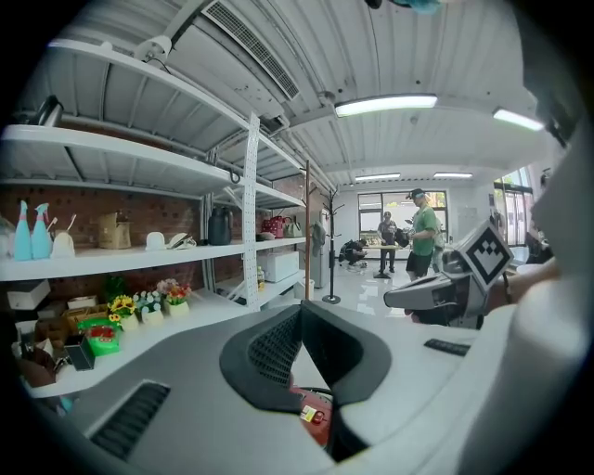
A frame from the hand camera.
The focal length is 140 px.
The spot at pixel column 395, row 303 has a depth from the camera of 18 cm.
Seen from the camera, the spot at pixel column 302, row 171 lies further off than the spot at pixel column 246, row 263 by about 75 cm.
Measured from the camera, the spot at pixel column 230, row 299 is 98 cm away.
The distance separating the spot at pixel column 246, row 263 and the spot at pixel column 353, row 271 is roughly 348 cm.
